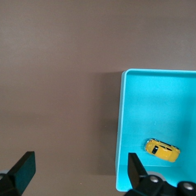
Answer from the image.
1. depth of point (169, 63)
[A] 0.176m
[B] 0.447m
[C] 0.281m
B
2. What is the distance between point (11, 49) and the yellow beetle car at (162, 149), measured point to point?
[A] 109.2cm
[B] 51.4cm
B
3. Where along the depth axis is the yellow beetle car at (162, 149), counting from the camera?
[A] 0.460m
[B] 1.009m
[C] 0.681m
A
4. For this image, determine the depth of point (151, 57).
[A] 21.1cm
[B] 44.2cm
B
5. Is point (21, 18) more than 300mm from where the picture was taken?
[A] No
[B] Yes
B
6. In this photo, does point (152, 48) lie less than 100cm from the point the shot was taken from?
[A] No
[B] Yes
B
